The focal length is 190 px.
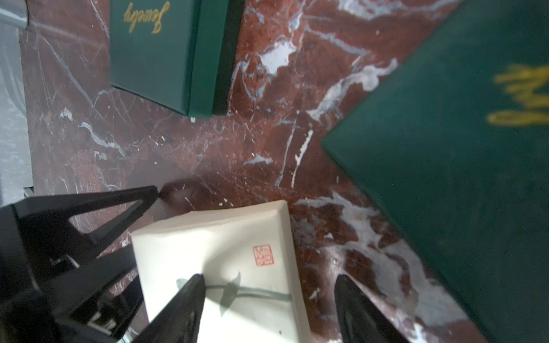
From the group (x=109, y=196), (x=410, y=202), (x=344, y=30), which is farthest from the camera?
(x=109, y=196)

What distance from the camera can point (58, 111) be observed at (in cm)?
29.5

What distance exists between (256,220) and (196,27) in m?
0.09

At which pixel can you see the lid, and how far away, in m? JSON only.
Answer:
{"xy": [226, 246], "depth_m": 0.092}

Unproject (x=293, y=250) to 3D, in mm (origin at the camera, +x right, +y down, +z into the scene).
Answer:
(13, 38, 101)

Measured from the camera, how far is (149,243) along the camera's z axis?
0.348 ft

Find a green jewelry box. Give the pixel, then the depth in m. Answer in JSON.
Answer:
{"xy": [154, 56], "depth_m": 0.110}

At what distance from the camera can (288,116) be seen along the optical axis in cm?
11.2

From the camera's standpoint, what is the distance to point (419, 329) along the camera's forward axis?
0.300 ft

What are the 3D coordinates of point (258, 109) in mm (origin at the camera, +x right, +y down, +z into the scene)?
(-6, -37, 121)

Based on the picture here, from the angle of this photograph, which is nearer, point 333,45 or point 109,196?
point 333,45

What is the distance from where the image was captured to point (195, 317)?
83 millimetres

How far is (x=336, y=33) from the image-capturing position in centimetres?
9.4

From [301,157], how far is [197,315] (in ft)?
0.29

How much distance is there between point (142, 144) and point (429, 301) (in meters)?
0.24

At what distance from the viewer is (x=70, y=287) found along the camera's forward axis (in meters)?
0.10

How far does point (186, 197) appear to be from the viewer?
0.544 feet

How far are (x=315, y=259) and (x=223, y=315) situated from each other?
5.6cm

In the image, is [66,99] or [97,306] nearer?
[97,306]
